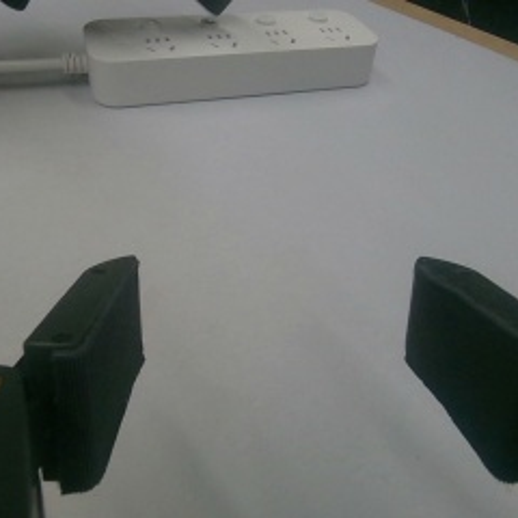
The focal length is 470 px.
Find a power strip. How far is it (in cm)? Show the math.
Position in the image: (182, 59)
Edges: (88, 64), (375, 49)
Apparent size = √((375 − 88)² + (64 − 49)²) = 287 px
Actual size ≈ 19.6 cm
Depth = focal length × actual size ÷ apparent size = 470 × 19.6 ÷ 287 = 32.1 cm
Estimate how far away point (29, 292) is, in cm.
19.6
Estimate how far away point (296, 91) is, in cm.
33.3
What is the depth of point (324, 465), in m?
0.156
